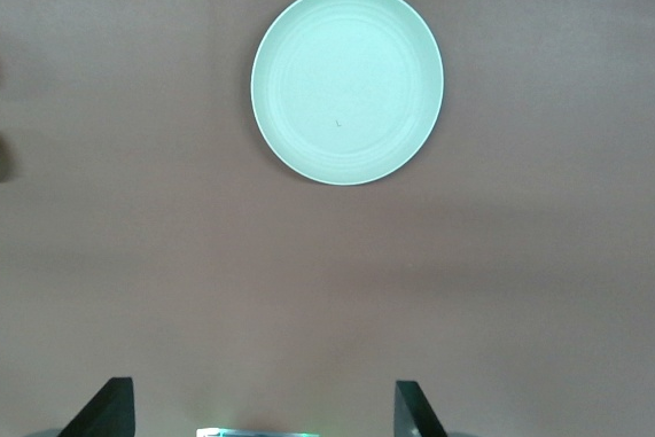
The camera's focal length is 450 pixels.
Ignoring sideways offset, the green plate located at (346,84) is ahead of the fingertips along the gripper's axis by 40 centimetres.
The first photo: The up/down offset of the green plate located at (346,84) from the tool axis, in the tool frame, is 19 centimetres up.
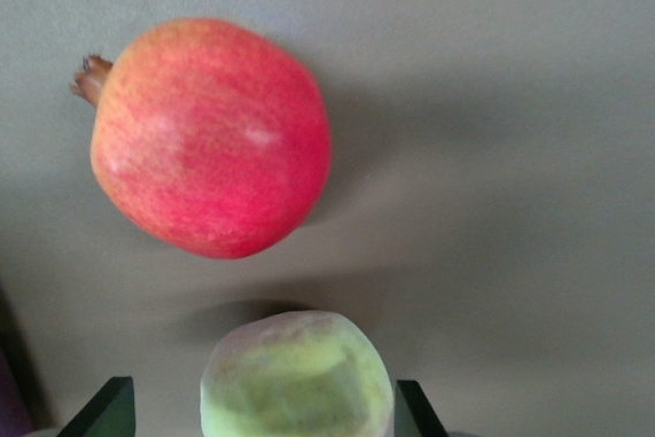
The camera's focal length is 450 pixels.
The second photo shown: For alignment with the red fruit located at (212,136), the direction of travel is left.
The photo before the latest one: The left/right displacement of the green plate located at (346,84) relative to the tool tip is 7 centimetres right.
